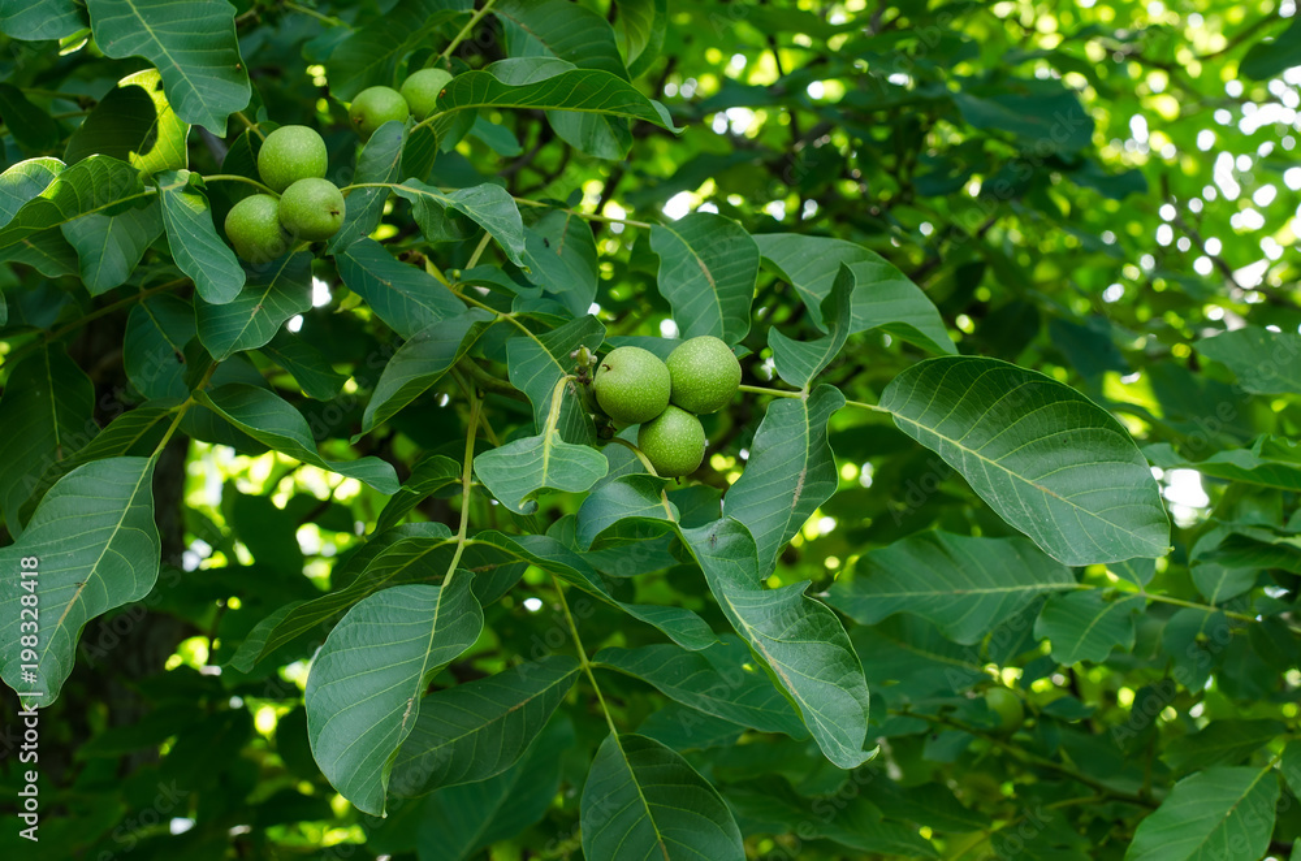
I need the length of the green leaf located at (1036, 455). In cm, please. Just the number.
17.2
Teleop here, how wide is the green leaf located at (1036, 455) so I can set the jaws in cm? Just the number.
7.9
Find the true width of the green walnut fruit located at (703, 375). In cm, please. Just the number.
4.5
What depth would a depth sensor at the camera report for the green leaf located at (1036, 455) in cm? Just the number.
70.7
